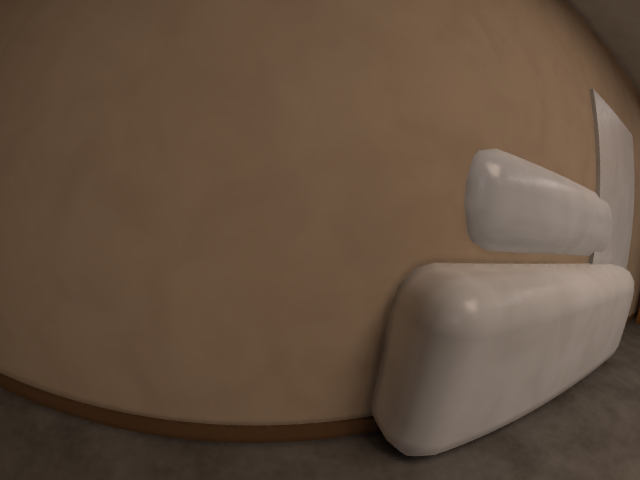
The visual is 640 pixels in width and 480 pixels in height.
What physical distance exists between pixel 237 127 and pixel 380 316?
86.7 cm

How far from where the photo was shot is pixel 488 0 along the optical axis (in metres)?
0.99

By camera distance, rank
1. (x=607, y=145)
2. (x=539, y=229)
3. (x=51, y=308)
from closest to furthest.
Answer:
1. (x=51, y=308)
2. (x=539, y=229)
3. (x=607, y=145)

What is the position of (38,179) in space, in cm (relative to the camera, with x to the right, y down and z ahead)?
(-109.0, -23.4, 68.5)

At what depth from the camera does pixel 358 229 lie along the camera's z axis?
0.99 m

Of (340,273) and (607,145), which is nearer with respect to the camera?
(340,273)

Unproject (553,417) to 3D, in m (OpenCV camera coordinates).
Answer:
(1.364, 1.037, 1.009)

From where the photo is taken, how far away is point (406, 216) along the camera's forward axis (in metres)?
1.03

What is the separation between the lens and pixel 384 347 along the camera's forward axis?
107.5 centimetres

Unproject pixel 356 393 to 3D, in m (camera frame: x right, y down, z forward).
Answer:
(0.159, 0.668, 1.098)

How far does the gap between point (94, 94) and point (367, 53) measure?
104.2 centimetres

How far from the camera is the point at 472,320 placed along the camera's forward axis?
779 mm

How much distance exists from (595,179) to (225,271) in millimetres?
2506

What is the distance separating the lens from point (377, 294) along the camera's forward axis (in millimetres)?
1045

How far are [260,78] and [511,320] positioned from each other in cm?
121.1

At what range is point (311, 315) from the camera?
1.00 metres

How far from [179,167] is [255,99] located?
33.8 centimetres

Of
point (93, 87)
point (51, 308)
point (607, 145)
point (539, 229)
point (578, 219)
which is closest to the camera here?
point (93, 87)

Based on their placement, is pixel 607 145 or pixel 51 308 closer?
pixel 51 308

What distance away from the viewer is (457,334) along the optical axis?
30.58 inches

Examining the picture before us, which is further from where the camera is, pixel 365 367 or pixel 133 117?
pixel 365 367

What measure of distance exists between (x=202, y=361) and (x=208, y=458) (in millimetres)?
453

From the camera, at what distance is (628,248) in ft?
5.46
